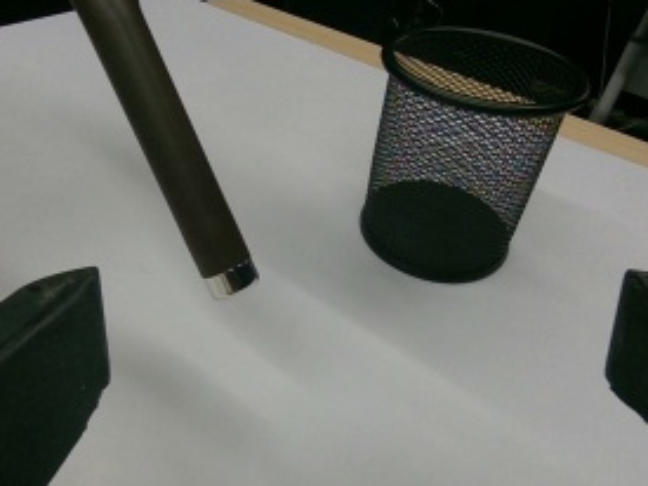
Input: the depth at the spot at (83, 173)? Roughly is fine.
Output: Looks like 303 millimetres.
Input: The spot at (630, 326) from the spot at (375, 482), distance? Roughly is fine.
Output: Just about 125 millimetres.
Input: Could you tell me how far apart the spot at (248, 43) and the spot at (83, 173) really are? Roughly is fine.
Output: Estimated: 237 millimetres.
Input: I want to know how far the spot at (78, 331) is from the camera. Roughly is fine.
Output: Maybe 73 millimetres.
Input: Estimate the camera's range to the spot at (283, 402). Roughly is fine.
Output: Its depth is about 202 millimetres.
